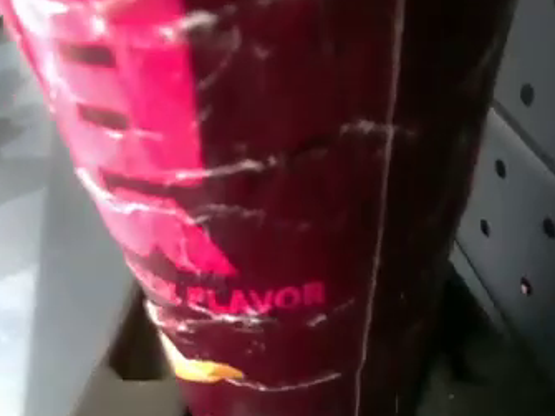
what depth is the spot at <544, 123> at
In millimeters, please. 148 mm
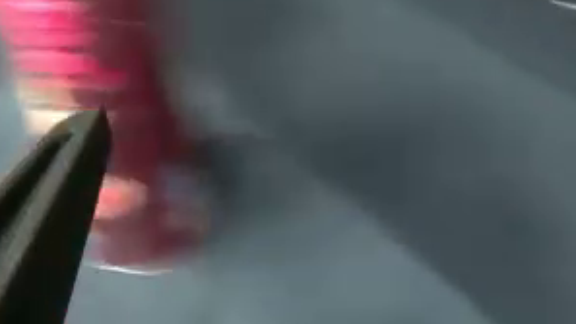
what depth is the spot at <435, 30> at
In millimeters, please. 413 mm
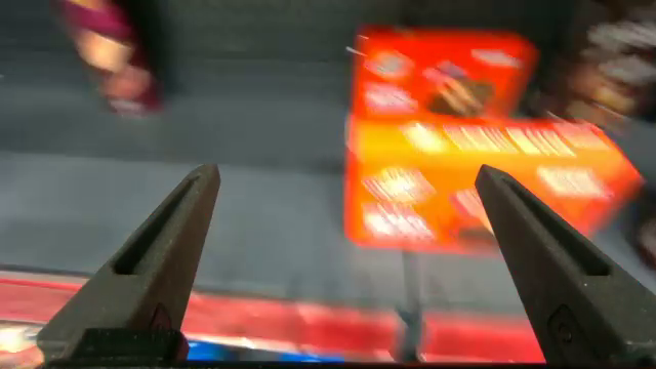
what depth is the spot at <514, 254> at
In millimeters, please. 99 mm
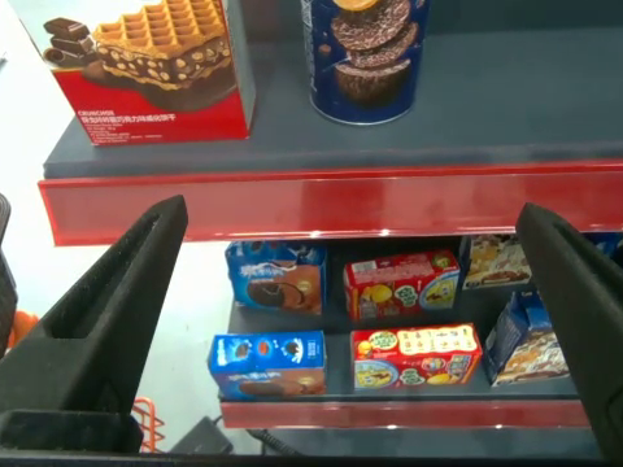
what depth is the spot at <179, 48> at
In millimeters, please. 217 mm
